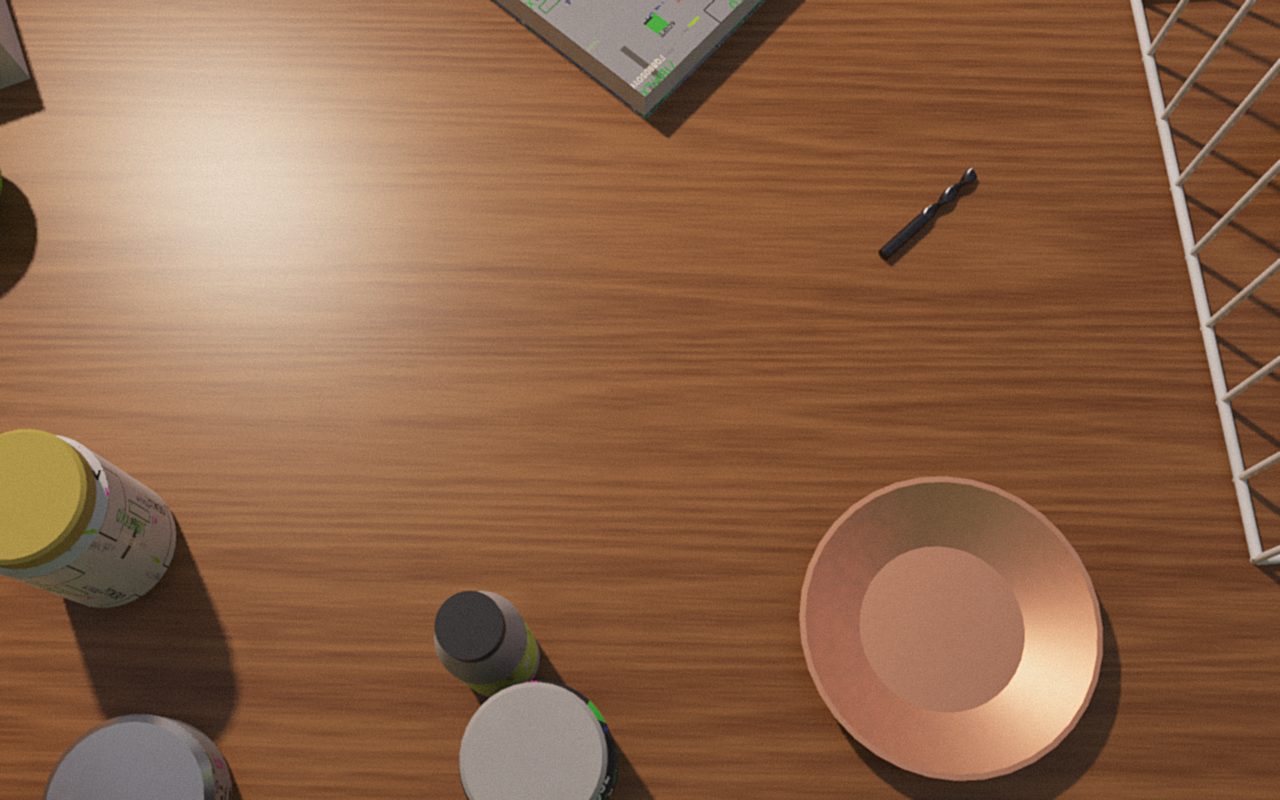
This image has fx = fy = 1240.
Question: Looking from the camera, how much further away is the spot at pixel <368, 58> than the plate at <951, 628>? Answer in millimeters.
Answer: The spot at pixel <368, 58> is farther by 115 mm.

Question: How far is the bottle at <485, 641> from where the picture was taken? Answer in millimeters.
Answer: Depth: 540 mm.

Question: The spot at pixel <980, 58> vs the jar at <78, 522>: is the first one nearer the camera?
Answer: Nope.

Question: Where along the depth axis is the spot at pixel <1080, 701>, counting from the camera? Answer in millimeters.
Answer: 630 mm, roughly.

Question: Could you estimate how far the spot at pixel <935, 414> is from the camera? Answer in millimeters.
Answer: Depth: 702 mm.

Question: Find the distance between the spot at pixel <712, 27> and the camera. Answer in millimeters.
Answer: Estimated at 751 mm.

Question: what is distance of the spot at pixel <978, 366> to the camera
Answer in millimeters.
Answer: Roughly 711 mm from the viewpoint.

